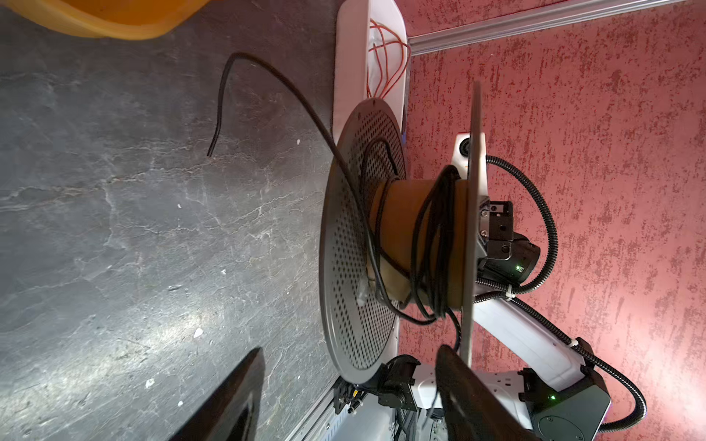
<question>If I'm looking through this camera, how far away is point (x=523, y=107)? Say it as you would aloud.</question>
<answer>sixty-two centimetres</answer>
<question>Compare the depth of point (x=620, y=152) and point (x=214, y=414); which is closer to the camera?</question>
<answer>point (x=214, y=414)</answer>
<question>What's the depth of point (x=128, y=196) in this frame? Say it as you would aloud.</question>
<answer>nineteen centimetres</answer>
